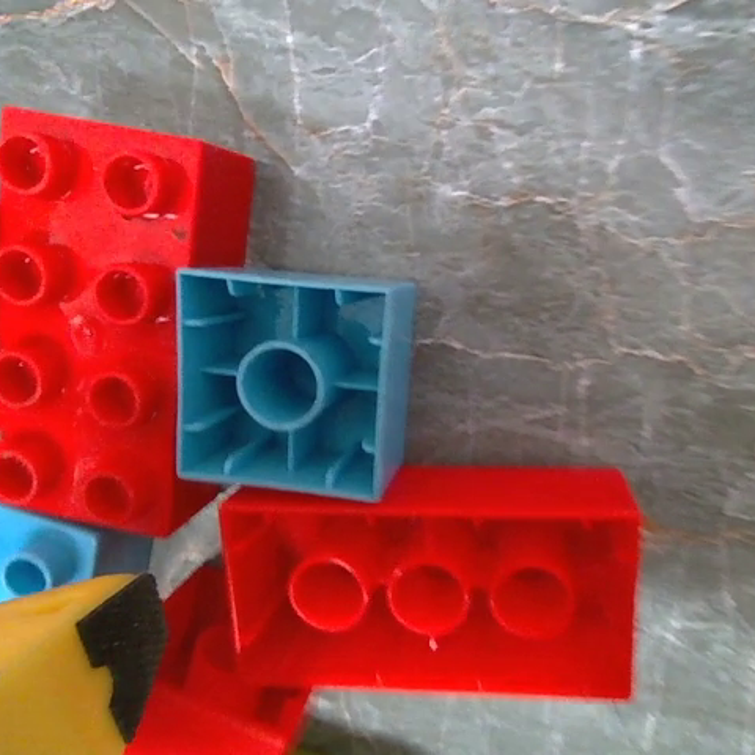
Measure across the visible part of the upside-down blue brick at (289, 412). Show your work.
Physical size ~ 3.2 cm
Endpoints: (284, 490), (298, 275)
Size in pixels = sqrt((298 - 284)**2 + (490 - 275)**2) = 215 px
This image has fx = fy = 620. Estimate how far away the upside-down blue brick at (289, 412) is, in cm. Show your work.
Depth = focal length * physical size / size in pixels = 620 * 3.2 / 215 = 9.2 cm
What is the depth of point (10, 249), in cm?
8.9
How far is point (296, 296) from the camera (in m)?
0.091
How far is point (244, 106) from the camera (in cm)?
10.5
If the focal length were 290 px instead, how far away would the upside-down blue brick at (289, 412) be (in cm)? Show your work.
Depth = focal length * physical size / size in pixels = 290 * 3.2 / 215 = 4.3 cm
